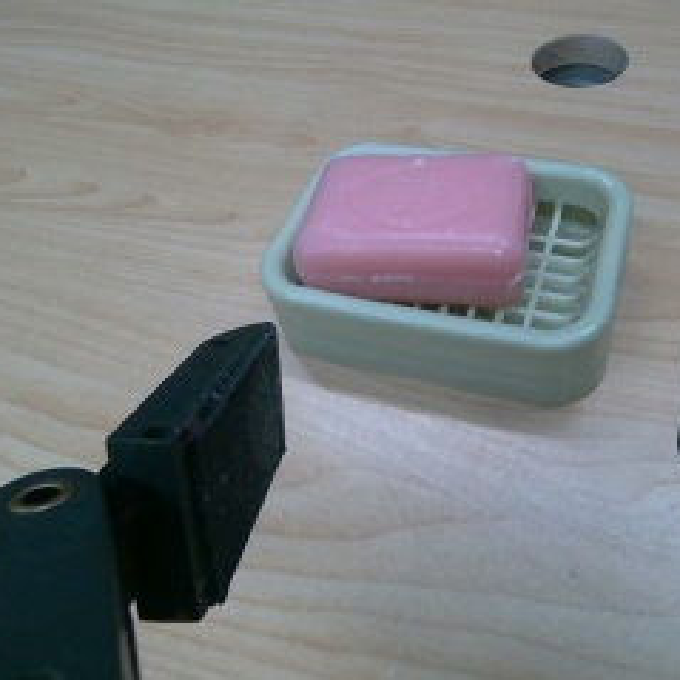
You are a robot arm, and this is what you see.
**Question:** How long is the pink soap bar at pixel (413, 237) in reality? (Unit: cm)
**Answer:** 8

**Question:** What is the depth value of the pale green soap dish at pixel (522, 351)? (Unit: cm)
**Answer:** 19

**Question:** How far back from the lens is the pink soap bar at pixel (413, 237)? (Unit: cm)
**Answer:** 20

